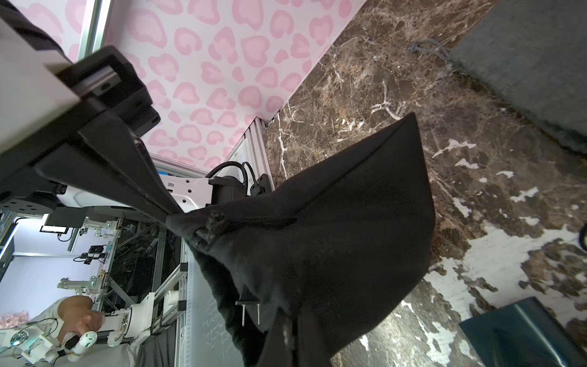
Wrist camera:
Quick sanity check: the surface at (x=189, y=37) more than 65 cm out from the camera?
No
Quick sanity check: the surface at (x=511, y=275) more than 40 cm out from the camera?
No
Quick sanity check: the surface at (x=129, y=315) more than 40 cm out from the camera?
Yes
